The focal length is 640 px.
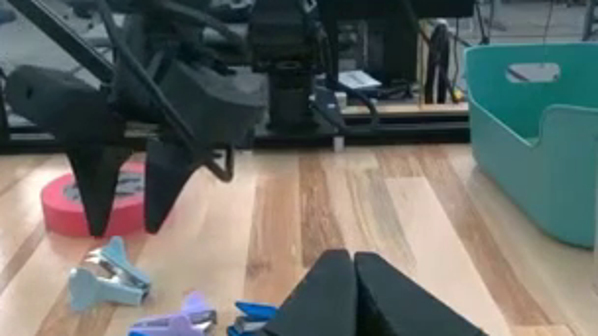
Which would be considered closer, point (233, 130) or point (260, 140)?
point (233, 130)

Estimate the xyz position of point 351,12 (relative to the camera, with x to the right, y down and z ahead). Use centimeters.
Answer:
(9.6, -29.0, 120.6)

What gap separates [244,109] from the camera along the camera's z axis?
1.374ft

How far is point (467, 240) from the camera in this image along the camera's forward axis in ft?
1.728

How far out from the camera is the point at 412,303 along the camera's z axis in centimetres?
8.3

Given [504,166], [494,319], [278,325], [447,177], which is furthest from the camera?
[447,177]

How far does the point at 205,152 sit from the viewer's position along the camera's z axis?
0.434 meters

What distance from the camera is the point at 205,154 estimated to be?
435 millimetres

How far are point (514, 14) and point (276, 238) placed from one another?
4564mm

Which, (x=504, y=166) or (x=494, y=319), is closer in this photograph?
(x=494, y=319)

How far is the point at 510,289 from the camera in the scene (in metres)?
0.453

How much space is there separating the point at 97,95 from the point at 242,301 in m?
0.170

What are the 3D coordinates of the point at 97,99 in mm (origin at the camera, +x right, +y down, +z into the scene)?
(-124, -42, 395)

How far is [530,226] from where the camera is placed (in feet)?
1.783

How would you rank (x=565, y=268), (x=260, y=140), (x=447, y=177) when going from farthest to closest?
(x=260, y=140) → (x=447, y=177) → (x=565, y=268)

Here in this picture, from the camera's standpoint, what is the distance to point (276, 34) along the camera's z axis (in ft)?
2.279

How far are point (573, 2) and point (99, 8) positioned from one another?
4971 millimetres

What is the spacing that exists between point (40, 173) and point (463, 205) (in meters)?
0.447

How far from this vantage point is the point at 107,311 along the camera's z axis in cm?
43.9

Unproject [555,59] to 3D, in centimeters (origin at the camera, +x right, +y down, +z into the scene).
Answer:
(27.4, -11.6, 69.3)

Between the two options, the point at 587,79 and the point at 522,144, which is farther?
the point at 587,79

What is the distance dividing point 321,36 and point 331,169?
0.155 meters

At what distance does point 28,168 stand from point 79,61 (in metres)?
0.133
